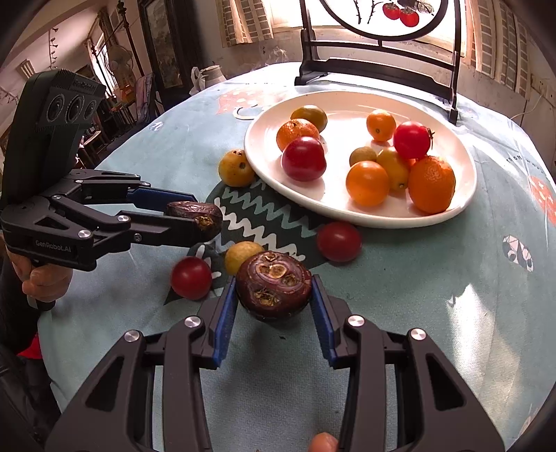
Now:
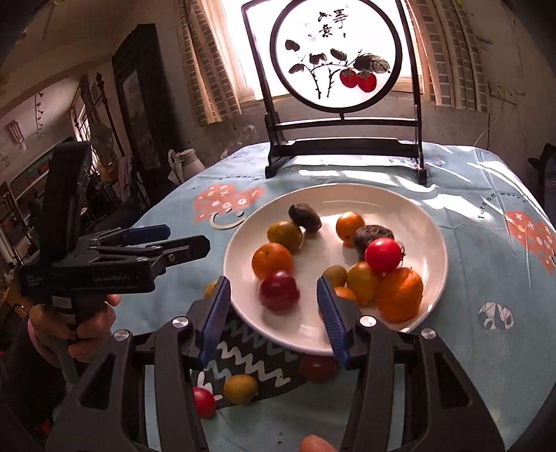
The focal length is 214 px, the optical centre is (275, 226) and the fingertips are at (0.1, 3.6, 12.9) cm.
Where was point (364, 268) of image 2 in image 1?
[394, 153]
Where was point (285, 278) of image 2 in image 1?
[313, 144]
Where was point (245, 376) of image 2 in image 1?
[253, 243]
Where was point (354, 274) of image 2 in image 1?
[384, 156]
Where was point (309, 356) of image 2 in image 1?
[332, 226]
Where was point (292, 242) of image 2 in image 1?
[321, 125]
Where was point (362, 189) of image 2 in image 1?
[395, 102]
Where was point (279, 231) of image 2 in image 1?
[307, 113]
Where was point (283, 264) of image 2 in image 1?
[312, 134]
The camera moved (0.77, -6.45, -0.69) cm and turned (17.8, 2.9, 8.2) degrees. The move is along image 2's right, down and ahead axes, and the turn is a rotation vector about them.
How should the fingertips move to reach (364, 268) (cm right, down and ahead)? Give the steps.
Match in image 1: (394, 153)
Lens distortion: too large to triangulate
Estimated depth ≈ 17.8 cm
Right of the camera ≈ 7.9 cm
Down from the camera ≈ 3.8 cm
Offset = (right, down, depth) - fingertips = (7.9, 3.8, 17.8) - (0.1, 3.6, 12.9) = (7.8, 0.2, 4.9) cm
Between the fingers? no
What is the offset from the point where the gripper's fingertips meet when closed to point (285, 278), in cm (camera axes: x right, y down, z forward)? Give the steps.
Match in image 1: (313, 144)
Lens distortion: too large to triangulate
Estimated depth ≈ 18.8 cm
Right of the camera = (x - centre x) * depth / focal length = (285 - 275) * 18.8 / 214 = 0.9 cm
Down from the camera = (y - centre y) * depth / focal length = (278 - 226) * 18.8 / 214 = 4.6 cm
Offset = (right, down, depth) - fingertips = (0.9, 4.6, 18.8) - (0.1, 3.6, 12.9) = (0.8, 1.0, 5.9) cm
Between the fingers? no
